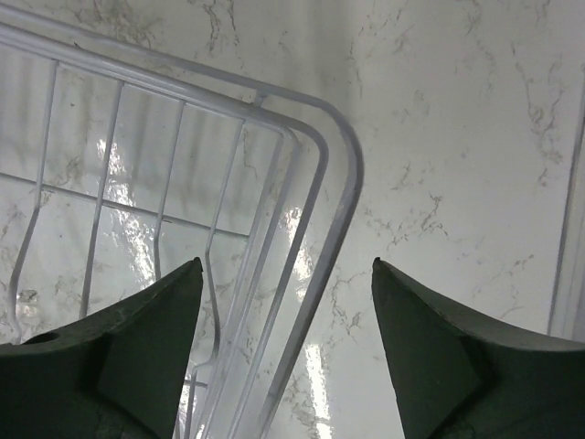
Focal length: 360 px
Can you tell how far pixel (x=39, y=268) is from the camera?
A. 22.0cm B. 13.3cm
A

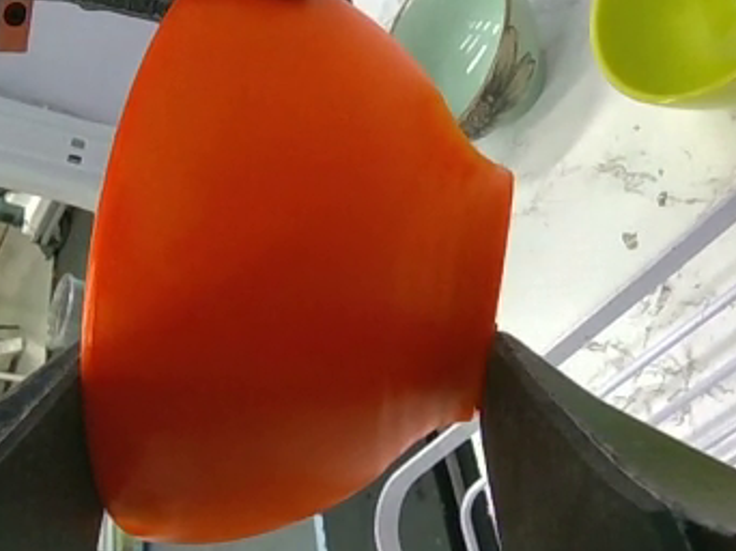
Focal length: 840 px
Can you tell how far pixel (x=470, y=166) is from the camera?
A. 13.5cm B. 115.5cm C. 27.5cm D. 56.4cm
A

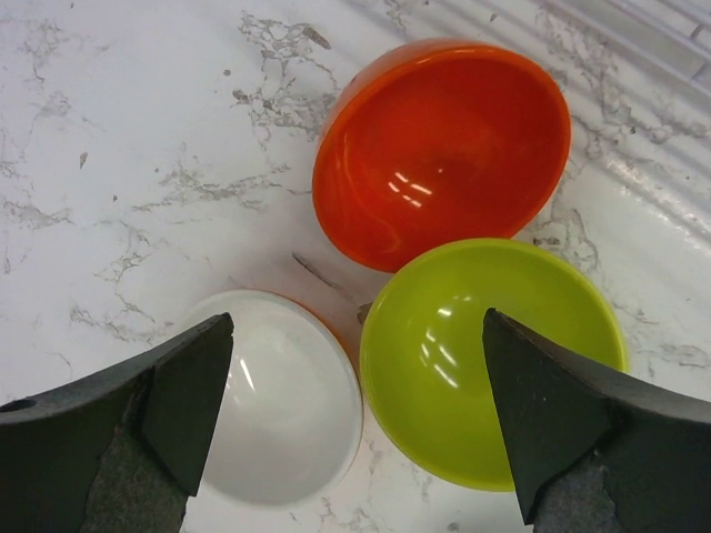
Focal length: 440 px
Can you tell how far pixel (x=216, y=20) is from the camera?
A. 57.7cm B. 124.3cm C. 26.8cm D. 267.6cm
C

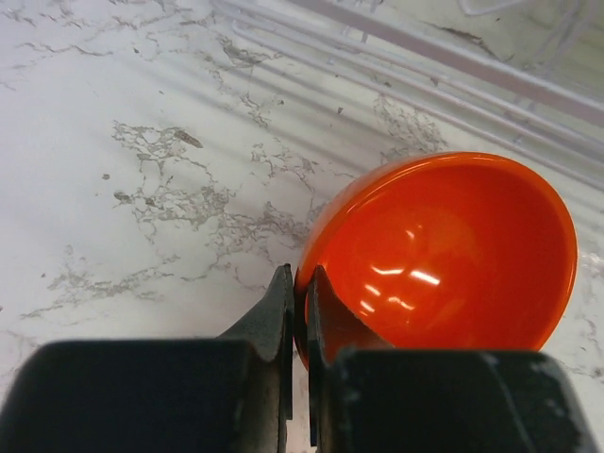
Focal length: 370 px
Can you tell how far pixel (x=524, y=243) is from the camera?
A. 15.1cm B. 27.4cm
A

